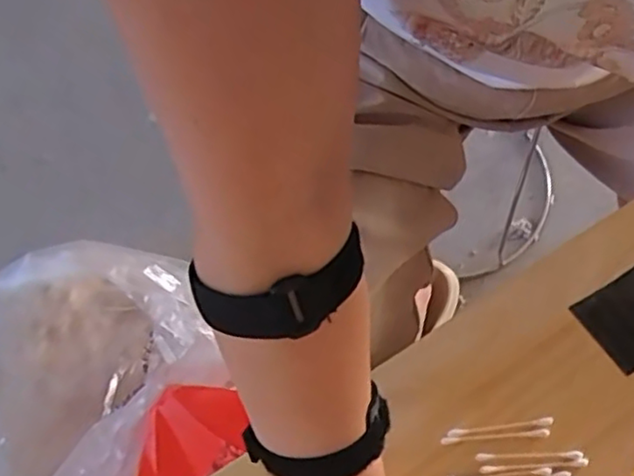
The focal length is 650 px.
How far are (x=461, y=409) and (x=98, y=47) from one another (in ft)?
3.715

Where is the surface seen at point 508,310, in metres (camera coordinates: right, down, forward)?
(0.142, 0.053, 0.468)

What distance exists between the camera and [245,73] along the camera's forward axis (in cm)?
22.4

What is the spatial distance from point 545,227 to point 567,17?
80.3 cm

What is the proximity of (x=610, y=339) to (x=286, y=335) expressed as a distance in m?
0.285

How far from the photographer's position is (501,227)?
3.397 ft

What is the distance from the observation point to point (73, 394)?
2.951 ft

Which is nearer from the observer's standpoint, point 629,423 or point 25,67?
point 629,423

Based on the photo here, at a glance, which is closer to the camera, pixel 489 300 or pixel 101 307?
pixel 489 300

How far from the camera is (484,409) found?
0.435m

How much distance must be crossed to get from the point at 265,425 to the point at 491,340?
201mm

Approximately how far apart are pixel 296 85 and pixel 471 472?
29.8cm

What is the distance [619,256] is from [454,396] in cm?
16.8

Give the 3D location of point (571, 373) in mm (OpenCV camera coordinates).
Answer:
(179, 95, 437)

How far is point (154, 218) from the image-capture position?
3.552ft

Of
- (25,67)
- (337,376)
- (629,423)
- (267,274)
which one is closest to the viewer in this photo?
(267,274)

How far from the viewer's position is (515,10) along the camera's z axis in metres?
0.255

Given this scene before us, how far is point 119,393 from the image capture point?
762mm

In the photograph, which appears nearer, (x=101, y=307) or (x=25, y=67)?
(x=101, y=307)

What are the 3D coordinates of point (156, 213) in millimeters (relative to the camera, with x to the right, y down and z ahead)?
(-248, -38, 1088)

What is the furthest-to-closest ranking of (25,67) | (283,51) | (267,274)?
(25,67)
(267,274)
(283,51)

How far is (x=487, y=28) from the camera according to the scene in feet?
0.895

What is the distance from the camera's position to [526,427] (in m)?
0.424
